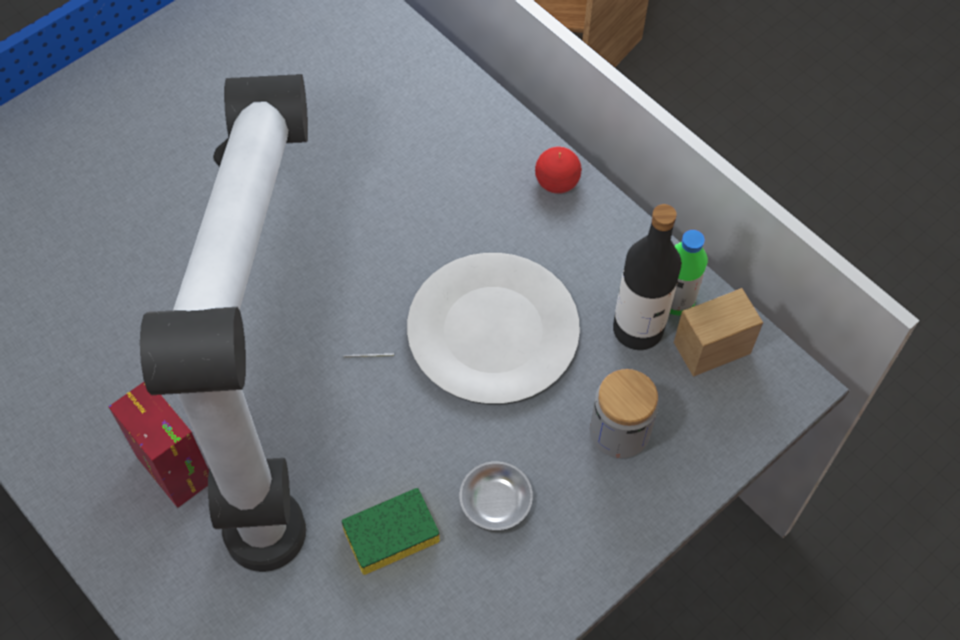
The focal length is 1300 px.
**Which of these is closer to the viewer: the bowl at column 496, row 495 or pixel column 818, row 528?
(a) pixel column 818, row 528
(b) the bowl at column 496, row 495**
(b)

**Which of these is closer to the viewer: the bottle at column 648, row 284 or pixel column 204, row 152?
(a) pixel column 204, row 152
(b) the bottle at column 648, row 284**
(b)

**Which of these is closer to the viewer: the box at column 162, row 443 or pixel column 924, row 250?
(a) pixel column 924, row 250
(b) the box at column 162, row 443**
(b)

**Which of these is closer to the viewer: pixel column 206, row 346 or pixel column 505, row 510?
(a) pixel column 206, row 346
(b) pixel column 505, row 510**
(a)

**Find which of pixel column 902, row 113 and pixel column 642, row 375 lies farther from the camera.
(a) pixel column 642, row 375
(b) pixel column 902, row 113**
(b)

**Let me check the distance from the bottle at column 648, row 284 to the box at column 162, row 443.
(a) 67cm
(b) 332cm
(c) 195cm
(d) 114cm**
(a)

